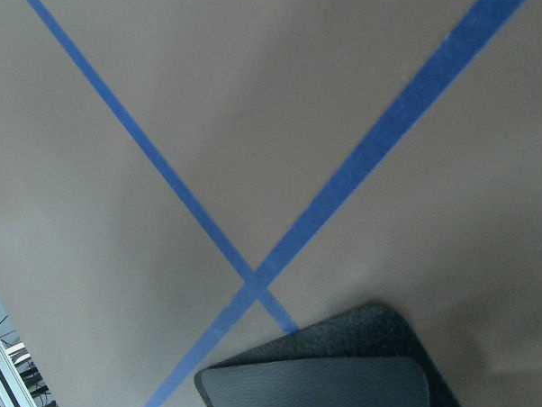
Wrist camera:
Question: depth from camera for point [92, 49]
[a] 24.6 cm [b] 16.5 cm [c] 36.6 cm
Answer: a

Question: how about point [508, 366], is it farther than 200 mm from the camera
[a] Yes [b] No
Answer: b

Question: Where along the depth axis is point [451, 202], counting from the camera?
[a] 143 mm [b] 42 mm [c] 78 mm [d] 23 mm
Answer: a

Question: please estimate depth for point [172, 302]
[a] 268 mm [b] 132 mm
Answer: a

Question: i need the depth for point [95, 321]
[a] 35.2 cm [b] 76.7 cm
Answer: a

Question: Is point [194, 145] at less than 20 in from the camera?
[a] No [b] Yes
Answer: b

